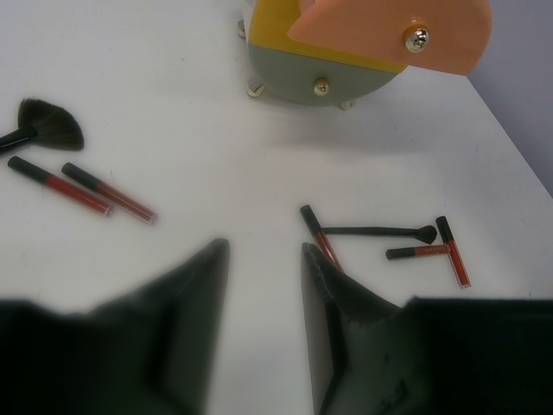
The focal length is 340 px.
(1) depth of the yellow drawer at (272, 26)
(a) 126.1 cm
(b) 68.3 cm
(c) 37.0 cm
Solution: (c)
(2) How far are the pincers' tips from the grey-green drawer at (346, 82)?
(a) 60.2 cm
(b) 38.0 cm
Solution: (b)
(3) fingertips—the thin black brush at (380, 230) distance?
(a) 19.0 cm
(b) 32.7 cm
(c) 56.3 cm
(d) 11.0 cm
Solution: (b)
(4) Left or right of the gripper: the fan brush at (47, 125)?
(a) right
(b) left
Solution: (b)
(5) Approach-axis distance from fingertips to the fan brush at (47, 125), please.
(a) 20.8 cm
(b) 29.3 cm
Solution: (a)
